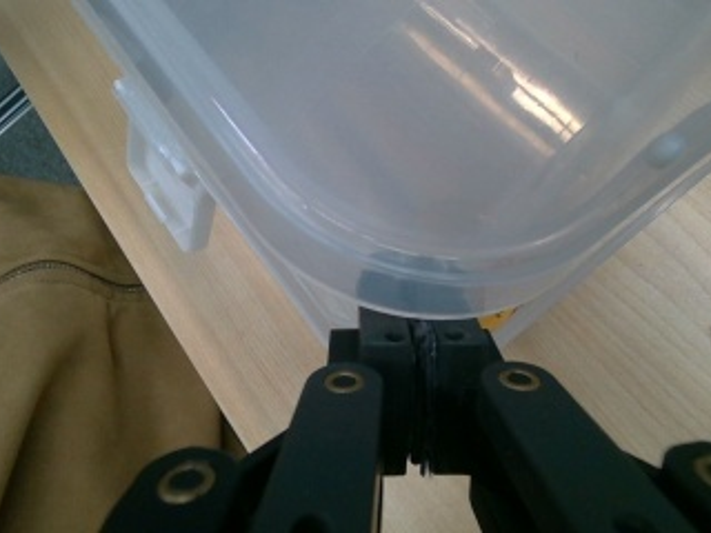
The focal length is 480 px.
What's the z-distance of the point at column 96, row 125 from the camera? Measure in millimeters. roughly 344 mm
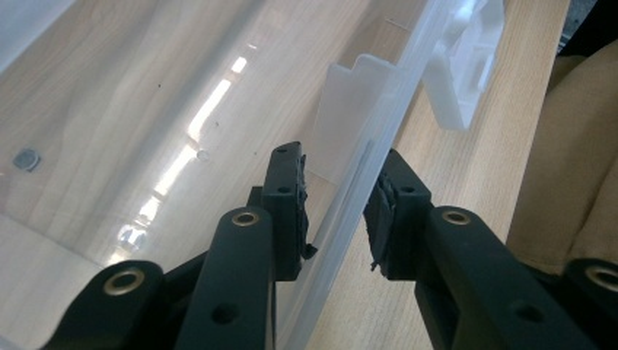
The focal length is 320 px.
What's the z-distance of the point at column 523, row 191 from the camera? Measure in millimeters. roughly 193 mm
